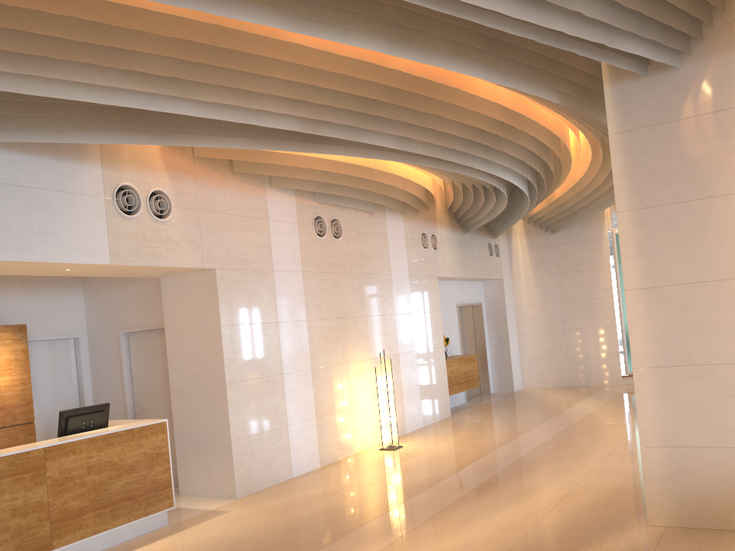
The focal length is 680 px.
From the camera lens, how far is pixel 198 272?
7853mm

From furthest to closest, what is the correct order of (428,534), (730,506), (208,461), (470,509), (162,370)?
(162,370) > (208,461) > (470,509) > (428,534) > (730,506)

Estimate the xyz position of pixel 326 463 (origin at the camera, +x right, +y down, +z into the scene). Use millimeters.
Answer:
(-551, 2512, 9015)

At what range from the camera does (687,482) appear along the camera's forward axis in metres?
5.11

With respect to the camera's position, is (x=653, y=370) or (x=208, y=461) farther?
(x=208, y=461)

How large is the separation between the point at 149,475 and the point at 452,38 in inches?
190

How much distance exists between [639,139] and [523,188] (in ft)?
14.2

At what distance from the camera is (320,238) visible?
9551 mm

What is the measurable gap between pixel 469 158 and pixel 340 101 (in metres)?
2.39

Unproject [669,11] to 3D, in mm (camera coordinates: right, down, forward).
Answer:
(2102, -1837, 4815)

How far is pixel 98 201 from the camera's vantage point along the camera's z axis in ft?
21.4

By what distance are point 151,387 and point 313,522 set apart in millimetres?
3377

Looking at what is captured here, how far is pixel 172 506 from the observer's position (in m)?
6.76

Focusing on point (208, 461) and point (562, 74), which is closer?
point (562, 74)

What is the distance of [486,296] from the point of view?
15.8 metres

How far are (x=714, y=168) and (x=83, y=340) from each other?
304 inches

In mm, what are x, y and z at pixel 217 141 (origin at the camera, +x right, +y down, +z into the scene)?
(-1339, -1195, 6194)

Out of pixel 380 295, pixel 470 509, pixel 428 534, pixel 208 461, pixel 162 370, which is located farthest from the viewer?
pixel 380 295

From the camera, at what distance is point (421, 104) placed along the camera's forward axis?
6.49 metres

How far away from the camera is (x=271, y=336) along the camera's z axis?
27.5 ft

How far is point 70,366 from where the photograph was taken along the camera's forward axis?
902cm

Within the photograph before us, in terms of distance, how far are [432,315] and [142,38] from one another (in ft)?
27.4

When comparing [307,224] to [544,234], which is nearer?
[307,224]
